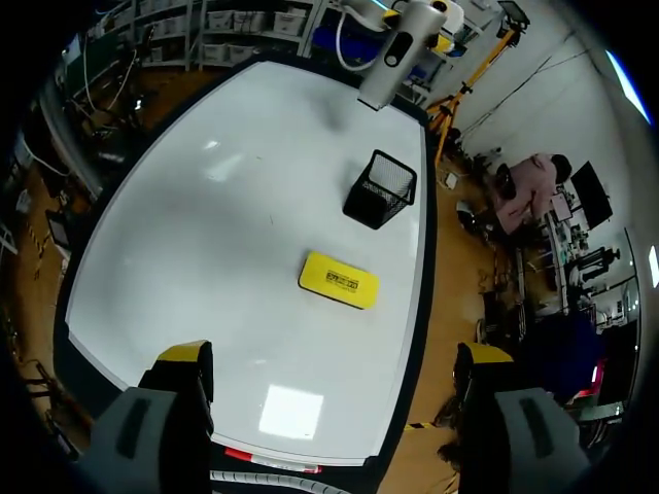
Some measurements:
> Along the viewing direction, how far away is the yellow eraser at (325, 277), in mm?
About 293 mm
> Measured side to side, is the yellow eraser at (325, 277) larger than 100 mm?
No
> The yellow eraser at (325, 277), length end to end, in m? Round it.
About 0.11 m
